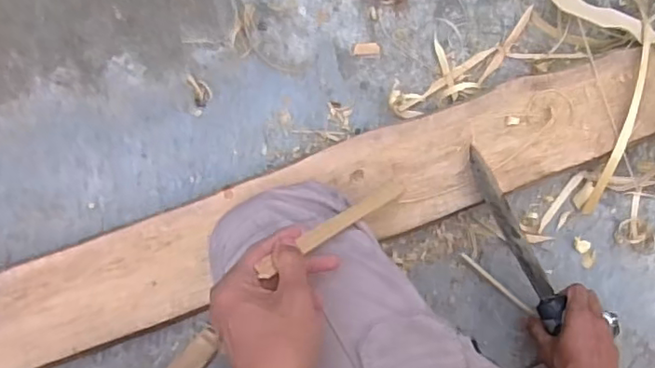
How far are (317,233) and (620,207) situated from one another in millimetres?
393

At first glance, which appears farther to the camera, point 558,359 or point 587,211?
point 587,211

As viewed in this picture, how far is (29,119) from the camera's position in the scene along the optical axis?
79.3cm

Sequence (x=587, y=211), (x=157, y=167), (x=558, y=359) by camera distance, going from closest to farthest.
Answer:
1. (x=558, y=359)
2. (x=587, y=211)
3. (x=157, y=167)

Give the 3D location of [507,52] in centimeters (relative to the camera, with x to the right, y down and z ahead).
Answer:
(22.5, -16.4, 71.0)

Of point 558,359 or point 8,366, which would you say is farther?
point 8,366

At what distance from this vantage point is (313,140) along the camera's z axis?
0.74m

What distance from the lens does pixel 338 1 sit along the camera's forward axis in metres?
0.76

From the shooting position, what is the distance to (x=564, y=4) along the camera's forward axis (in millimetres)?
674

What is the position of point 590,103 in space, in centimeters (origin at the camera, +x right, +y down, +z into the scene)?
(30.1, -9.3, 63.3)

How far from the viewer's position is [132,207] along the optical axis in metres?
0.76

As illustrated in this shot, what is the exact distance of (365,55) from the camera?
2.435ft

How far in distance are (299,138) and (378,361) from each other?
35.3 cm

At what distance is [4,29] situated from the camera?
82.0cm

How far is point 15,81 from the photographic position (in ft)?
2.63

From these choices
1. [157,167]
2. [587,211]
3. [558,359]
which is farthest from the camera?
[157,167]

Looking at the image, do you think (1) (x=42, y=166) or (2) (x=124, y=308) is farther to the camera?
(1) (x=42, y=166)

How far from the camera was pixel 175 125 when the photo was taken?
76.3 cm

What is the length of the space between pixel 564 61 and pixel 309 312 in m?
0.47

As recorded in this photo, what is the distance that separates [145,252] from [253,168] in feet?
0.51

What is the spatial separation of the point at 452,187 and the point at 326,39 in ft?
0.82

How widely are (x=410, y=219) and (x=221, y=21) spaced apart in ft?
1.11

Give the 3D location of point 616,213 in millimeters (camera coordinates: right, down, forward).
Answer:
(354, 36, 664)
